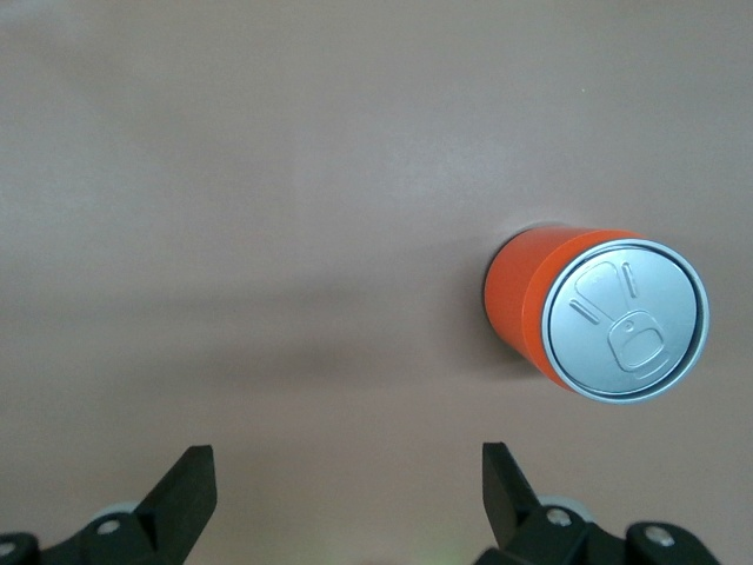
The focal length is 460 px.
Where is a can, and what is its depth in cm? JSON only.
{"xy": [602, 306], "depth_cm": 44.0}
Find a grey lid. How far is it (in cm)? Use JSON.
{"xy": [626, 311], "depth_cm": 43.9}
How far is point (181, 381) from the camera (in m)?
0.659
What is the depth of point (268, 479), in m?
0.682
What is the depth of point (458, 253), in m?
0.635
